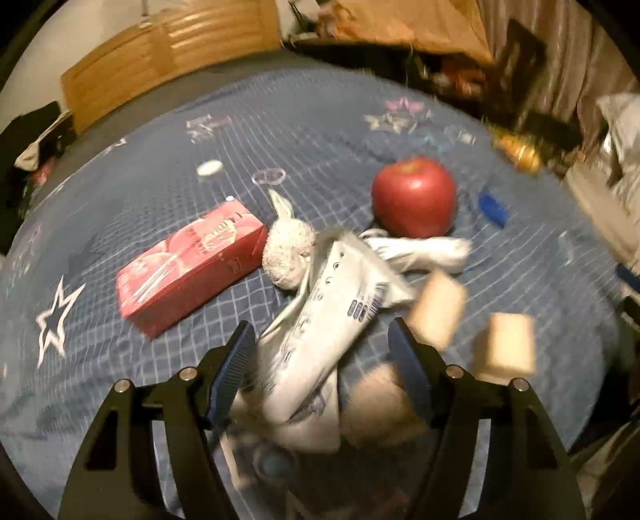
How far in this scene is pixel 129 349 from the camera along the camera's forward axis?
14.5 cm

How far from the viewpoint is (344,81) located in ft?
1.644

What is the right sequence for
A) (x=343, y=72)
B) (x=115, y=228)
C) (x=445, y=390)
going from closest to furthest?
(x=445, y=390)
(x=115, y=228)
(x=343, y=72)

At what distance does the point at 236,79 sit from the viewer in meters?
0.674

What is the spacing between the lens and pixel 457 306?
0.464 ft

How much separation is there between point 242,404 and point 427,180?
7.67 inches

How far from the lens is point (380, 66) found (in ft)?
3.126

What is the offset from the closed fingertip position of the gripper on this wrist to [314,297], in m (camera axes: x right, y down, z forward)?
(-0.004, -0.017, 0.005)

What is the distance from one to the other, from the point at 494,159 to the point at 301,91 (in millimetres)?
426

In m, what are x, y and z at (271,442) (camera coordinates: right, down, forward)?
(-0.030, 0.106, 0.116)

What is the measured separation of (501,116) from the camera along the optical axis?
0.705m

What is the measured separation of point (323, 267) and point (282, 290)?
0.045m

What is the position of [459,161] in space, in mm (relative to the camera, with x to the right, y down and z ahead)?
(180, -135, 267)

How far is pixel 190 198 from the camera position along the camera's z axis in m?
0.257

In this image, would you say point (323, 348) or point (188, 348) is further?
point (188, 348)

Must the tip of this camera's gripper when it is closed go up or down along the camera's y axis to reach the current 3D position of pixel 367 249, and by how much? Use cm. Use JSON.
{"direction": "up", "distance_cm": 4.5}

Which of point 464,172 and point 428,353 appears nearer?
point 428,353

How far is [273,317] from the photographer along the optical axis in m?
0.163

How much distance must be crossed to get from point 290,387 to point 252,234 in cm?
10.9

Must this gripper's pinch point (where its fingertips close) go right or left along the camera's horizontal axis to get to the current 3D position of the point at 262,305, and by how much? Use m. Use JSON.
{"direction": "left", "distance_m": 0.043}

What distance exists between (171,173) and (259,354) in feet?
1.050

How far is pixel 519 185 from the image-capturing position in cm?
24.1

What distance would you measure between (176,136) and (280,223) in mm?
426

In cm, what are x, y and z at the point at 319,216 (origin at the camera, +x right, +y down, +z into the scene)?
(-0.4, -4.4, 22.2)

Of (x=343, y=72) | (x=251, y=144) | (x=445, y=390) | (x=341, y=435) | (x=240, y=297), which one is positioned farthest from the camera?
(x=343, y=72)

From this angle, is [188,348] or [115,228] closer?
[188,348]

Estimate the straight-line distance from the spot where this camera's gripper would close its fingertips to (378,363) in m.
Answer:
0.048
